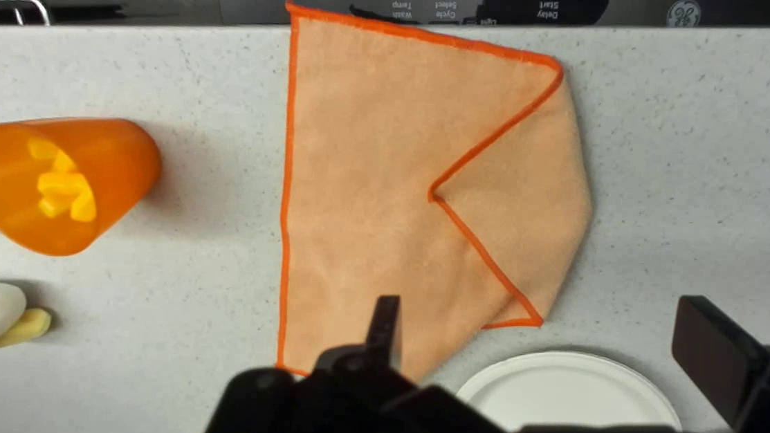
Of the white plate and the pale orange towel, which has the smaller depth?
The pale orange towel is nearer the lens.

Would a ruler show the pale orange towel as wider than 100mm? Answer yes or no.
yes

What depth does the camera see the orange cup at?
Approximately 281mm.

